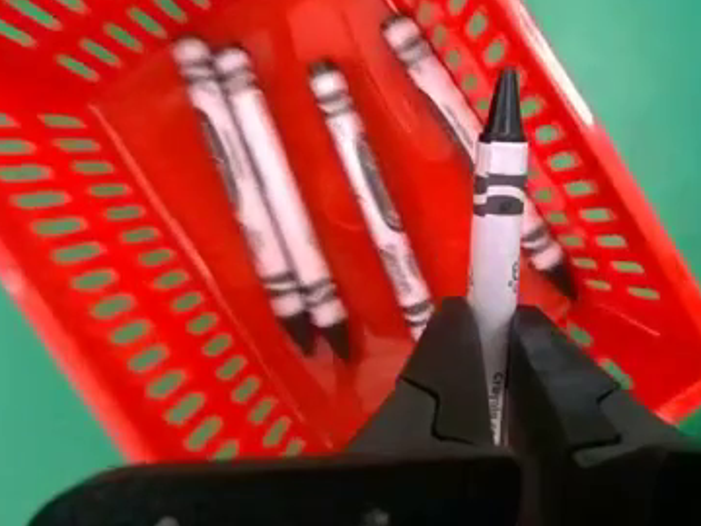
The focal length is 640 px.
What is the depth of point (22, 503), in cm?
17.9
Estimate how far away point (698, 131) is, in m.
0.176
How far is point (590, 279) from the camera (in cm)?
16.6
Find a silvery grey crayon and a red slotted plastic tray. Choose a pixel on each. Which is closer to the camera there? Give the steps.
Silvery grey crayon: pixel (234, 63), depth ≈ 16.6 cm
Red slotted plastic tray: pixel (8, 49), depth ≈ 14.0 cm
Comparison: 14.0 < 16.6
Closer to the camera: red slotted plastic tray
